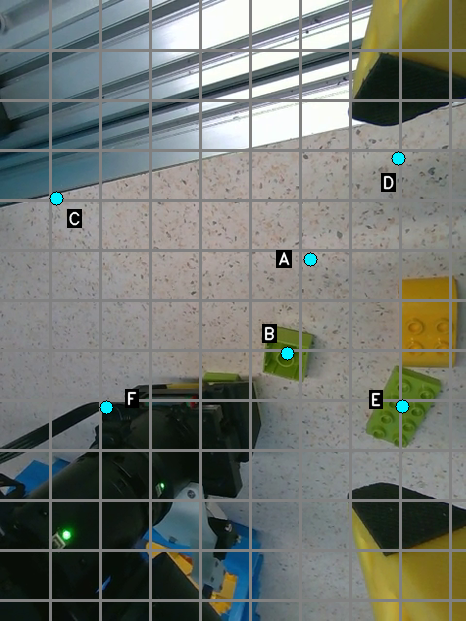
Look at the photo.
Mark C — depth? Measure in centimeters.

31.7

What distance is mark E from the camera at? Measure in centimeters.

27.6

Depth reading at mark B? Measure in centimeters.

27.7

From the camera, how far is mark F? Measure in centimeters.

27.3

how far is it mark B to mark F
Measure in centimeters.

13.8

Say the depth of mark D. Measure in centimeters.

21.7

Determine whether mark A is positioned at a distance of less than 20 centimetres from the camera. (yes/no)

No.

